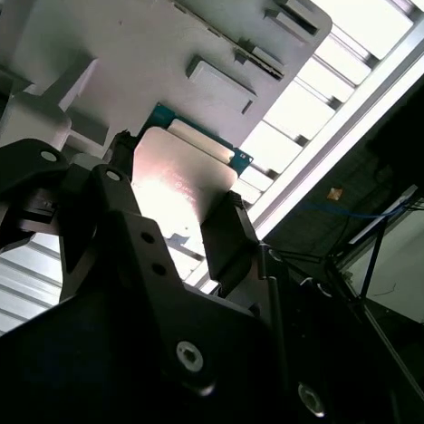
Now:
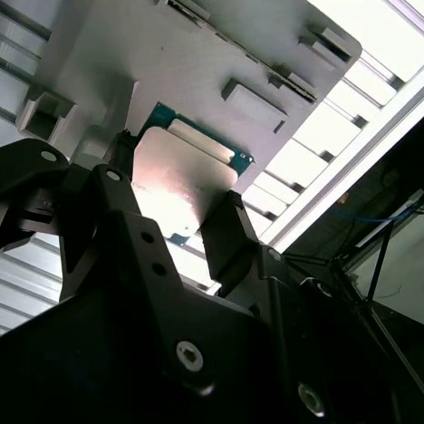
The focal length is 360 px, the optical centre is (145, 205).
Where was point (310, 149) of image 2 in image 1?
[284, 133]
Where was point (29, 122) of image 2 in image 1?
out of view
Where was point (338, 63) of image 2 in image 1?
[306, 37]
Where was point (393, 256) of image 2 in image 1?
[387, 254]
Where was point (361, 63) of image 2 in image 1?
[333, 40]
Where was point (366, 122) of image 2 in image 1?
[341, 104]
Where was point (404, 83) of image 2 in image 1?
[379, 61]
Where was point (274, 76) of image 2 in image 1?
[238, 51]
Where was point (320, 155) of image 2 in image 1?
[294, 140]
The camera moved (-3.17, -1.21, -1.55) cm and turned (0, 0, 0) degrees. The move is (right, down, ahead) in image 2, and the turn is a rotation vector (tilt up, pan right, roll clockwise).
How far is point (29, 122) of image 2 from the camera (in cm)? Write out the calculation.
Match in image 1: out of view, so can't triangulate
Depth by eye ≈ 28.4 cm
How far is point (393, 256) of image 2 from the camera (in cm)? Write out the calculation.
Match in image 1: (387, 254)
Lens distortion: too large to triangulate
Depth by eye ≈ 125.0 cm
